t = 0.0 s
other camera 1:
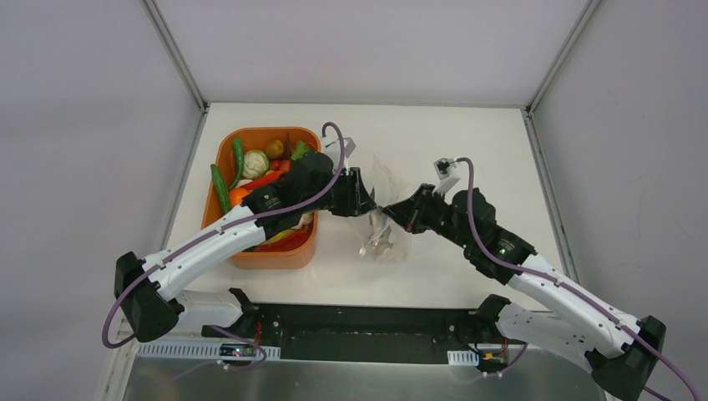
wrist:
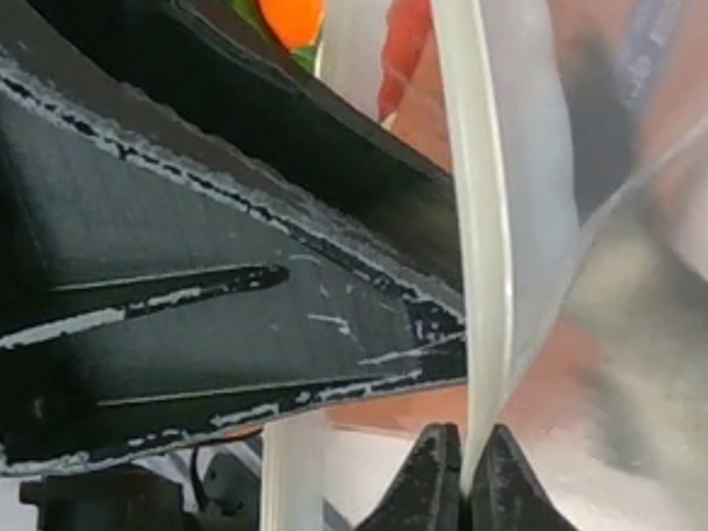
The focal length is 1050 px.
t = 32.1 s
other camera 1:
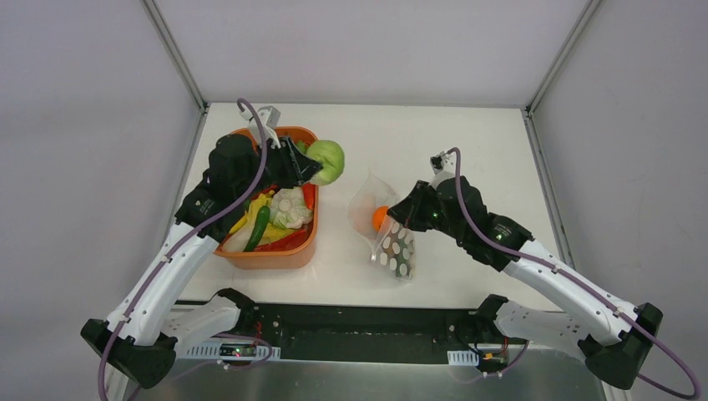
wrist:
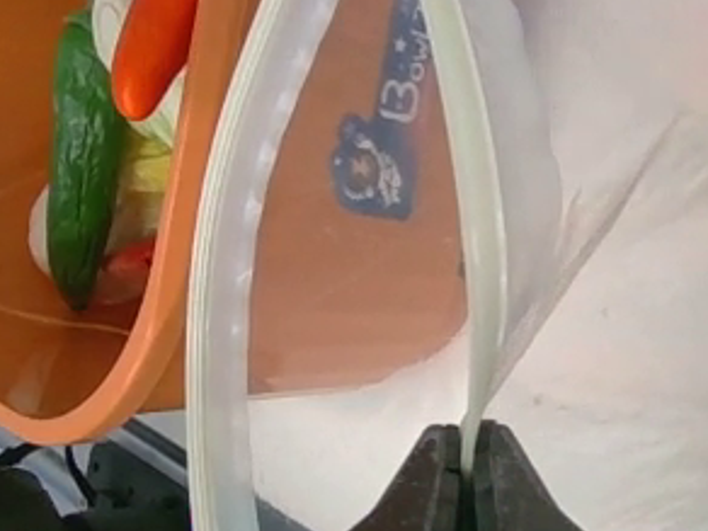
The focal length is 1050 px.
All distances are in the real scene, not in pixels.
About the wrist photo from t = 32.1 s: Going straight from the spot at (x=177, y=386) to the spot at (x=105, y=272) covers 17cm.
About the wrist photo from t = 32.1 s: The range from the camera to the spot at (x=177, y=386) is 33cm.
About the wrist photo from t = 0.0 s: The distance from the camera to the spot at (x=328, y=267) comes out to 15cm.
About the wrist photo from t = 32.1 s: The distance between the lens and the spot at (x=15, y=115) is 55cm.
